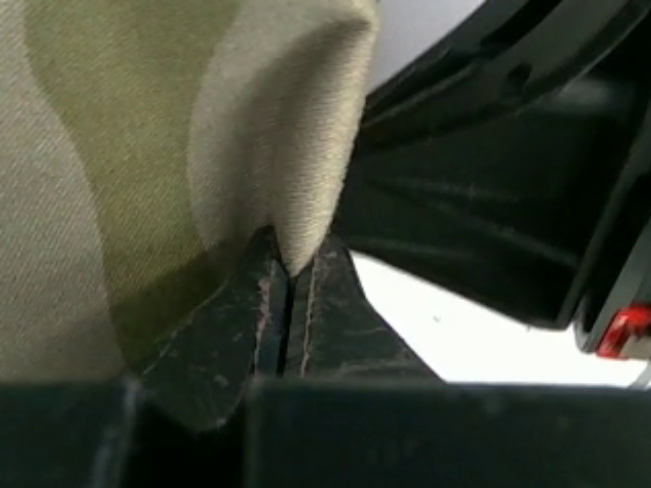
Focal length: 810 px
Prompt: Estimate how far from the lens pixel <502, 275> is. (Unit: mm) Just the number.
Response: 184

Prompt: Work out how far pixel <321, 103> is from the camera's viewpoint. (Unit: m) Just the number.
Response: 0.126

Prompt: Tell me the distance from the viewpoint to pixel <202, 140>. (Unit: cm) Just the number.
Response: 14.0

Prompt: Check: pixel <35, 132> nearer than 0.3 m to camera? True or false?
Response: true

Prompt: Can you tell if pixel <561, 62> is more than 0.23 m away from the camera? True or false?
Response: false

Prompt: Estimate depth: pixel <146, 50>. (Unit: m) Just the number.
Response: 0.135

